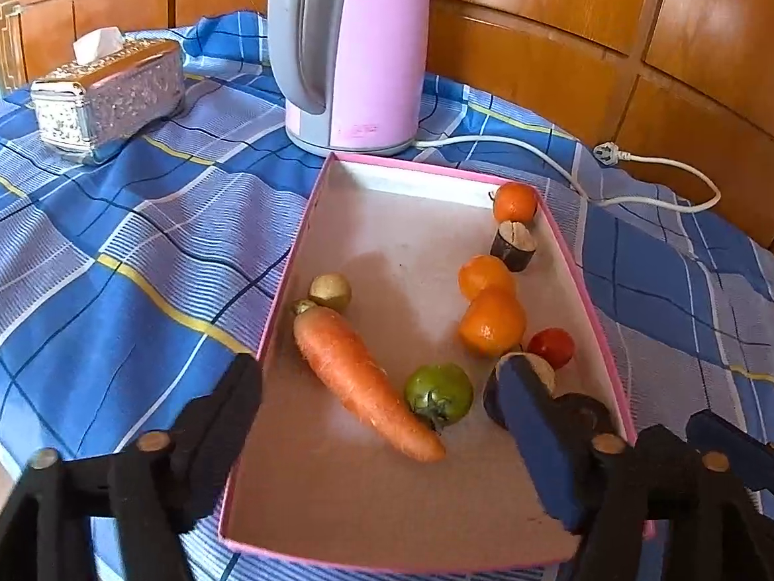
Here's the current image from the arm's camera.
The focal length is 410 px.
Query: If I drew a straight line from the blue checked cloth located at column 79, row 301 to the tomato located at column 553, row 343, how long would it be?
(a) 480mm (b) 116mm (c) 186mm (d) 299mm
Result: d
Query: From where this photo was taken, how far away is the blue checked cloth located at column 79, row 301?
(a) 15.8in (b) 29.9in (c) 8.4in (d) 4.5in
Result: c
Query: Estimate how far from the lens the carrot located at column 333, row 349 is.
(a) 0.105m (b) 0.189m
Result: b
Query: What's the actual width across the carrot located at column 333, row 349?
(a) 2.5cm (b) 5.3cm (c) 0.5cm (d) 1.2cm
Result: a
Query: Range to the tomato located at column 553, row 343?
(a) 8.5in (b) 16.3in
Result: a
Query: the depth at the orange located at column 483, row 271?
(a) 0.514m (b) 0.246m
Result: b
